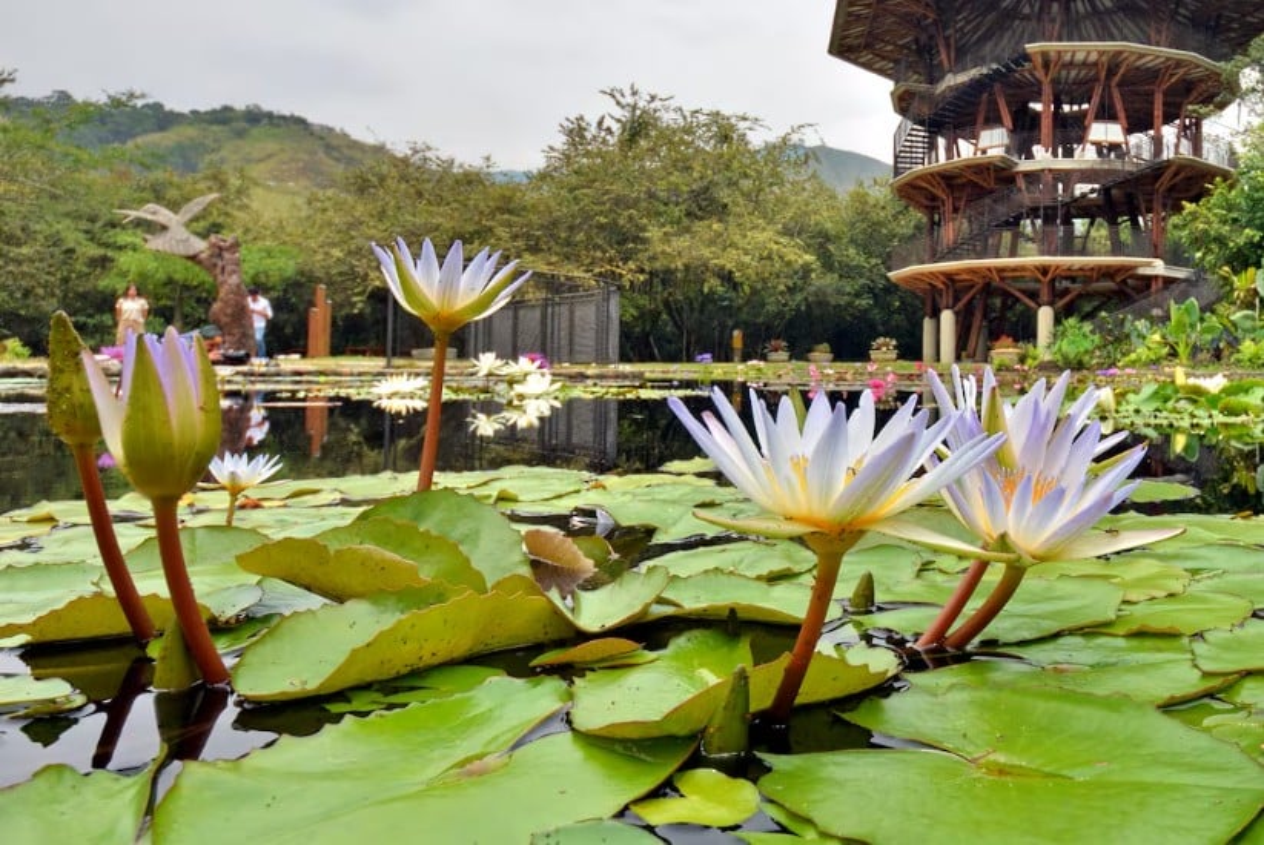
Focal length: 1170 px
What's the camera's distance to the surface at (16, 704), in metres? 0.549 m
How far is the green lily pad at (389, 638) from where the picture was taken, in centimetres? 54.8 cm
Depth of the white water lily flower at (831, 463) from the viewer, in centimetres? 52.9 cm
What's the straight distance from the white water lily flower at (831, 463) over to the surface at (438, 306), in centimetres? 21.0 cm
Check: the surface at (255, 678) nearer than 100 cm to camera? yes
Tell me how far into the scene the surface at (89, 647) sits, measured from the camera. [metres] 0.568 m
